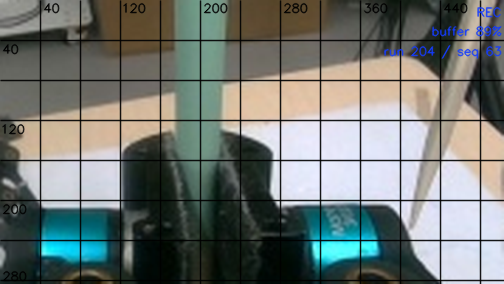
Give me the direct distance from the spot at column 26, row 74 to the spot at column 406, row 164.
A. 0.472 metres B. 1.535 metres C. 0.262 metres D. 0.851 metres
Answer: B
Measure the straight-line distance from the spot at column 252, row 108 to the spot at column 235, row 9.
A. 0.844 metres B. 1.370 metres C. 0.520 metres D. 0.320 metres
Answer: B
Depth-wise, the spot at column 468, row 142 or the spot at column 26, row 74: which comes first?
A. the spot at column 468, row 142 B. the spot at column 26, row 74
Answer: A
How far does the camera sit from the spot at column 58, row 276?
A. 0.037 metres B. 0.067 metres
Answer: B
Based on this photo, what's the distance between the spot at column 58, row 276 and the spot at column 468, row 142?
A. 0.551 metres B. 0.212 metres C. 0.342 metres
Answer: A
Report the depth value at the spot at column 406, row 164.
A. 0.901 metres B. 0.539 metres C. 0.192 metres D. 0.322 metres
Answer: B
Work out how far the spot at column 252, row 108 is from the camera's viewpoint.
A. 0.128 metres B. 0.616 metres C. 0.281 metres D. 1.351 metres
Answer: B
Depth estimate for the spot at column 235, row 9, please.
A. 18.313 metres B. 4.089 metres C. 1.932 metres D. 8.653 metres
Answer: C
